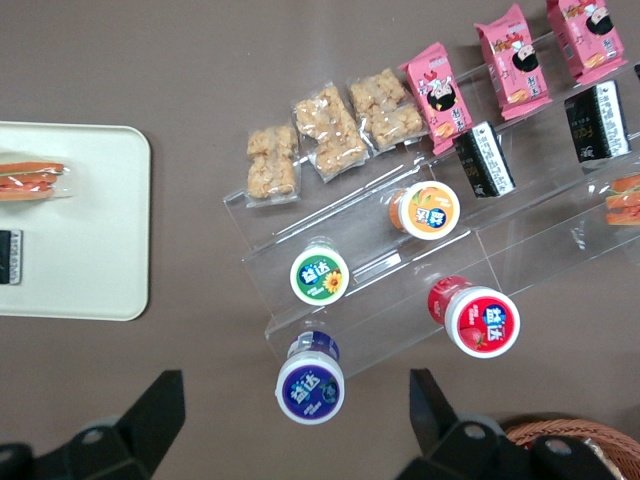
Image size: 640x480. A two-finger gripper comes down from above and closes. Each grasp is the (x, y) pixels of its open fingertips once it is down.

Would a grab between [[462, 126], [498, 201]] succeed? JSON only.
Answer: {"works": true}

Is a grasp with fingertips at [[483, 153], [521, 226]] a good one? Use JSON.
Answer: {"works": false, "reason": "finger_hits_object"}

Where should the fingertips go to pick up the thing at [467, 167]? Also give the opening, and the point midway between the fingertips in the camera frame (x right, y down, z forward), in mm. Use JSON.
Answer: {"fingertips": [[465, 124], [496, 202]], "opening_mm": 90, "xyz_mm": [166, -82, 408]}

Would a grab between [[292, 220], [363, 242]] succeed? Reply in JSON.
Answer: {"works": false, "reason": "slips"}

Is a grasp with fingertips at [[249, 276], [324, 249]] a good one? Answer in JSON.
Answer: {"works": false, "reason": "finger_hits_object"}

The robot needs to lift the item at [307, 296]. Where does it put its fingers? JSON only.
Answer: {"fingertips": [[284, 266], [356, 279]]}

